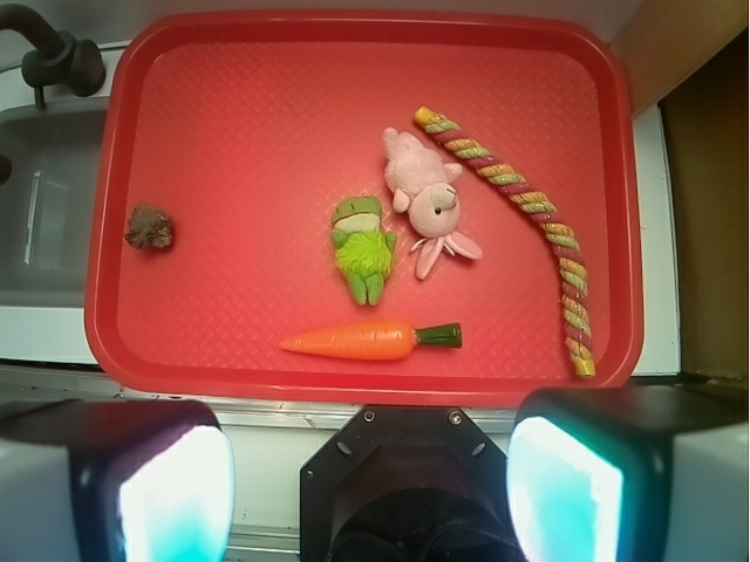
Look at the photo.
Input: Which one's nearer, the tray or the green plush toy? Use a full sentence.
Output: Checking the tray against the green plush toy, the one with less depth is the green plush toy.
Input: I'm wondering whether the rock is less wide than 7.7 cm. Reply YES or NO.
Output: YES
Input: Measure the pink plush bunny @ (429,199) to the rock @ (150,227), straight line. Use a full sentence.
Output: As the crow flies, the pink plush bunny to the rock is 20.6 cm.
Input: The orange toy carrot — depth? Use a full sentence.
Output: The orange toy carrot lies at roughly 26.6 cm from the camera.
Input: What's the distance from my viewpoint to the pink plush bunny? Use a full sentence.
Output: The pink plush bunny has a depth from the camera of 26.9 cm.
